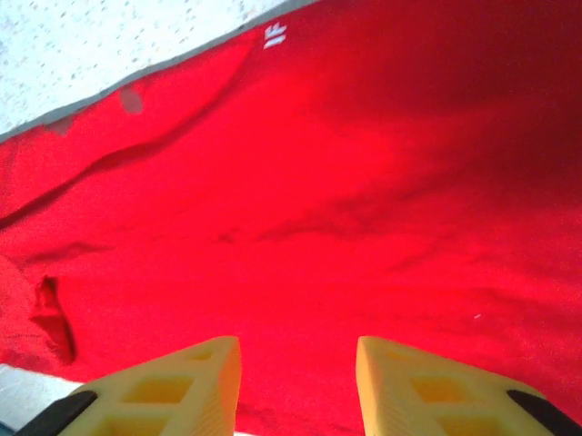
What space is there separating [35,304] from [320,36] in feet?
1.079

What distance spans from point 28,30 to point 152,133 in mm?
126

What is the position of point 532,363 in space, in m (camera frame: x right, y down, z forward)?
(0.090, 0.054, 0.132)

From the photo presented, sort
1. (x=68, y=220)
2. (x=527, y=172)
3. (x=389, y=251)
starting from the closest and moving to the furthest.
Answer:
(x=527, y=172)
(x=389, y=251)
(x=68, y=220)

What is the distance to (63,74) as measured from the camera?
0.734 ft

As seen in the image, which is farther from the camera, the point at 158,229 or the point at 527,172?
the point at 158,229

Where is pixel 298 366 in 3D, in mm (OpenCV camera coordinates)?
(3, 78, 192)

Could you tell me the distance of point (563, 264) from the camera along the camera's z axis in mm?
119

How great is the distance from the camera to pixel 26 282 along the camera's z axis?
30.8 centimetres

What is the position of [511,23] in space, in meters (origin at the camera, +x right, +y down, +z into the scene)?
(0.067, -0.061, 0.108)

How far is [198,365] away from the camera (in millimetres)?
74

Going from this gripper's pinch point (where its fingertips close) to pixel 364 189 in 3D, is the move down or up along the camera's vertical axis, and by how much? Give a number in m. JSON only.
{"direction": "up", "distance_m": 0.048}

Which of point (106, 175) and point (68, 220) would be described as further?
point (68, 220)

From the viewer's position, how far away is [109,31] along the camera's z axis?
0.635 feet

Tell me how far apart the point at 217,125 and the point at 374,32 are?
0.265 ft

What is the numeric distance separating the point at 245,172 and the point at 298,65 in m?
0.054

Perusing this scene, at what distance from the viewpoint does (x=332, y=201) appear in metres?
0.154

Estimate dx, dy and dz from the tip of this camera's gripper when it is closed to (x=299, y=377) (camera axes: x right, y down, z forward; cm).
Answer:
(0.3, 5.1, 10.2)

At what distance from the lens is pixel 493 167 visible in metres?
0.122

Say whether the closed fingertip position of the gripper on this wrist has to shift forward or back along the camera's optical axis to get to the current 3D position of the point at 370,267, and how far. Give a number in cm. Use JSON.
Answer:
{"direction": "forward", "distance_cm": 6.2}

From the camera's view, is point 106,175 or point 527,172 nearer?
point 527,172

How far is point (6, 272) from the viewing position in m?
0.323

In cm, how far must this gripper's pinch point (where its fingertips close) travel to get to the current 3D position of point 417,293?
7.5

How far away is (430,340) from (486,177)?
0.072 meters

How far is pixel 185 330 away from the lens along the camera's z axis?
0.230m

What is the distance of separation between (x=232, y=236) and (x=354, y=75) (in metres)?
0.099

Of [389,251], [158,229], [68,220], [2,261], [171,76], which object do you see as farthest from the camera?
[2,261]
